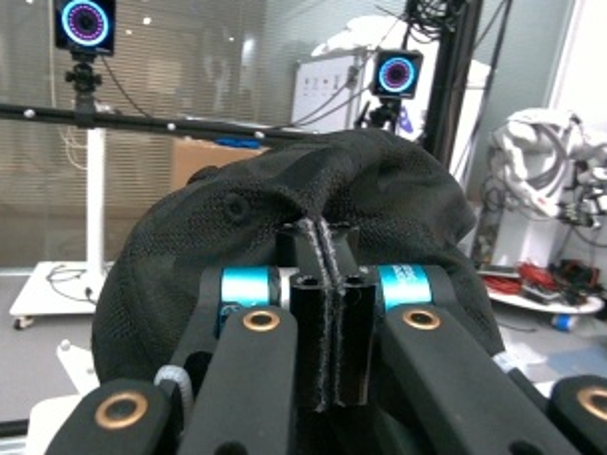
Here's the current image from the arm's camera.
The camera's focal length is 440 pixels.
### what is distance of point (460,106) to the camera
1.41 m

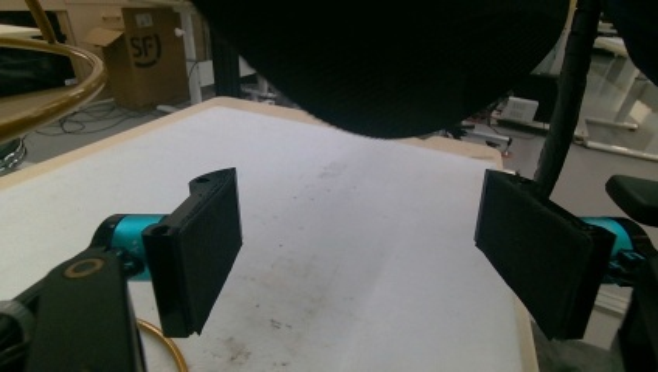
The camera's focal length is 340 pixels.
### what is distance of point (587,192) to the camera
2.09 m

